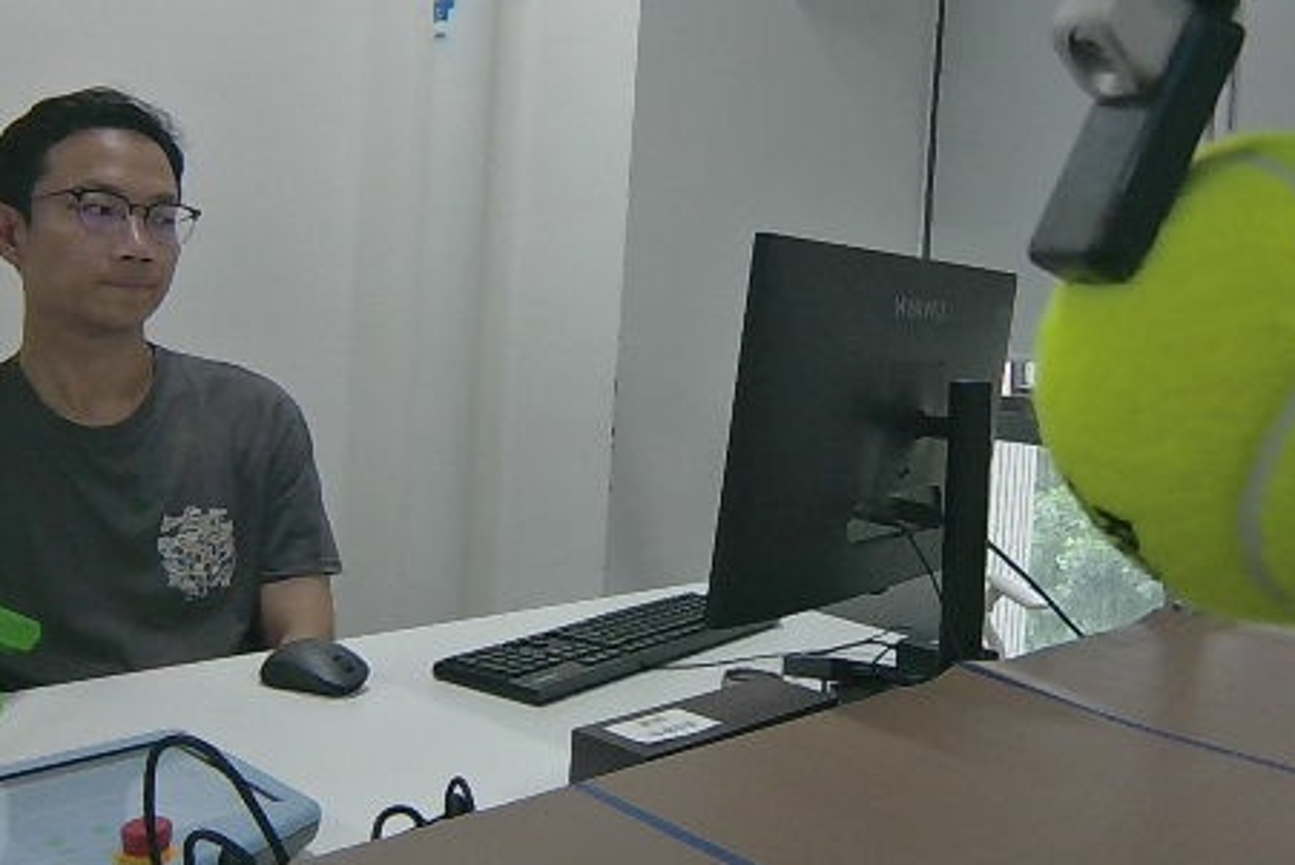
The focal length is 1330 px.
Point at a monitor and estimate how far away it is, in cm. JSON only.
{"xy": [871, 349], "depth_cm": 119.1}
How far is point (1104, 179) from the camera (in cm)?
23.6
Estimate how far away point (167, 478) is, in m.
1.412
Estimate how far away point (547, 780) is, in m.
1.059
